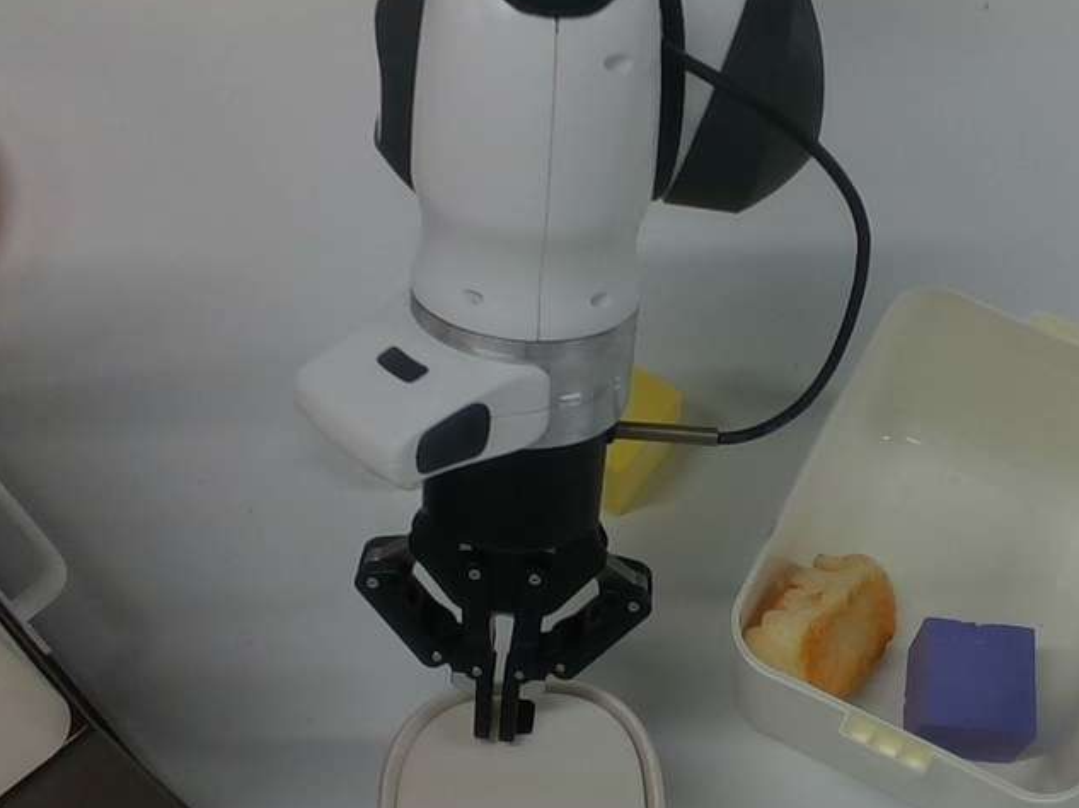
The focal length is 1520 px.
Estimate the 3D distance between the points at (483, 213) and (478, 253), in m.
0.018
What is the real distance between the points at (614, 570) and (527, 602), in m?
0.040
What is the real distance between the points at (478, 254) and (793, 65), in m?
0.155
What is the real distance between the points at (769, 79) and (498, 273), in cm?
14.2
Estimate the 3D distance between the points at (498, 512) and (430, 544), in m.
0.055
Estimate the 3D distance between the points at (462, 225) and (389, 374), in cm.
6.2
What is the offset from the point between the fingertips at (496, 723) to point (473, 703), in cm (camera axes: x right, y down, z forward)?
-0.9, -1.2, -1.7
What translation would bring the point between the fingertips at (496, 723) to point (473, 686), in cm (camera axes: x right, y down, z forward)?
-0.9, -2.0, -2.2
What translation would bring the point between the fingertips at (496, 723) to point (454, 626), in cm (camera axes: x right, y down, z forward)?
-1.6, -4.8, -2.8
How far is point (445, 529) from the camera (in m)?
0.611
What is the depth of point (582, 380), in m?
0.562
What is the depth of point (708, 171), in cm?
61.2
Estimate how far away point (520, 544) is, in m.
0.605
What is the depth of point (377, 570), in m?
0.646
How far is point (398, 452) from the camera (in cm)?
52.9
